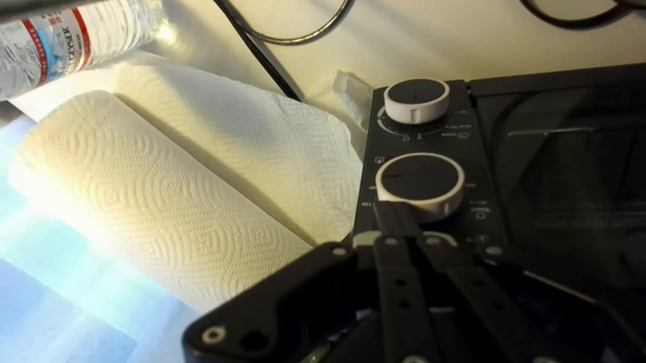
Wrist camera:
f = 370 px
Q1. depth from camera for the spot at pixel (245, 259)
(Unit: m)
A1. Approximately 0.334 meters

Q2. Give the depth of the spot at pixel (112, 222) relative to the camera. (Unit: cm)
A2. Approximately 32.1 centimeters

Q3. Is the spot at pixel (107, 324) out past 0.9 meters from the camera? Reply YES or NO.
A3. NO

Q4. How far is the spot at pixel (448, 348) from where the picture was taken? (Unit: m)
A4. Approximately 0.083 meters

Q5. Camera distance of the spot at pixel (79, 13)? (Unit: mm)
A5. Approximately 234 millimeters

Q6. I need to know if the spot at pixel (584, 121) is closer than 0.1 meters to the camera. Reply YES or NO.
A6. NO

